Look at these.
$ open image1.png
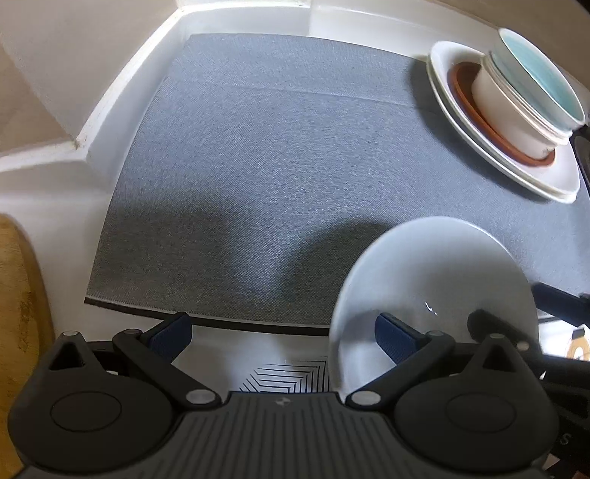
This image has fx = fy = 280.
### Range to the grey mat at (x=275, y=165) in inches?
I'd say 7.6 inches.

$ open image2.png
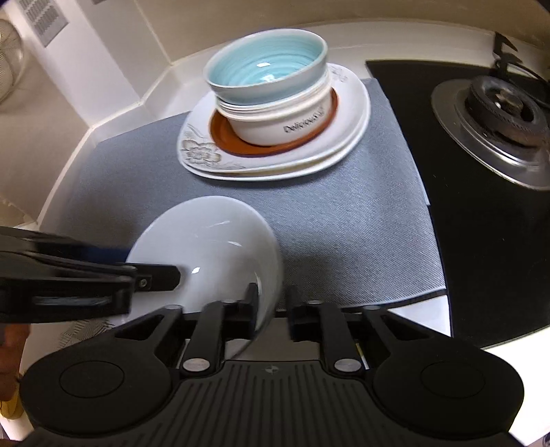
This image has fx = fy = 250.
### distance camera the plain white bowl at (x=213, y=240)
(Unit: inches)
Around 6.5 inches.

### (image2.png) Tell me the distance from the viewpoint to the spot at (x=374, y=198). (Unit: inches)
Around 7.9 inches.

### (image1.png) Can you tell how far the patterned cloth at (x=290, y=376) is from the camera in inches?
Around 5.7 inches.

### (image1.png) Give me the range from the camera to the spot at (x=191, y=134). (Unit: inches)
I'd estimate 7.8 inches.

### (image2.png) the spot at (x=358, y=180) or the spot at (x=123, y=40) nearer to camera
I'd say the spot at (x=358, y=180).

